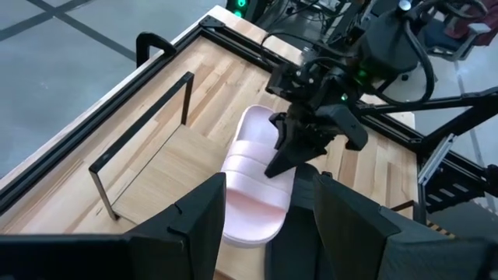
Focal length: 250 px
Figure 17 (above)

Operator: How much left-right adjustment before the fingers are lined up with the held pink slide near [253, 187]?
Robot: 0.007 meters to the left
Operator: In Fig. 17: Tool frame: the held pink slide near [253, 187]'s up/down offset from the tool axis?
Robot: 0.113 meters down
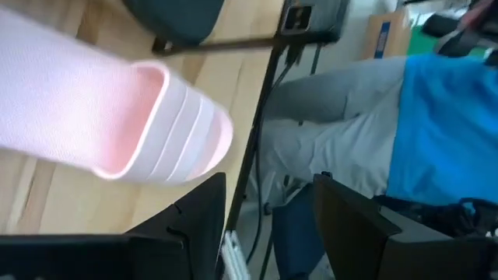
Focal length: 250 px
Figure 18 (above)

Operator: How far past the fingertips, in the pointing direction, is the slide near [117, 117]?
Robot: around 0.104 meters
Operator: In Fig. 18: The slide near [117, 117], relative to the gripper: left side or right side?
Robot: left
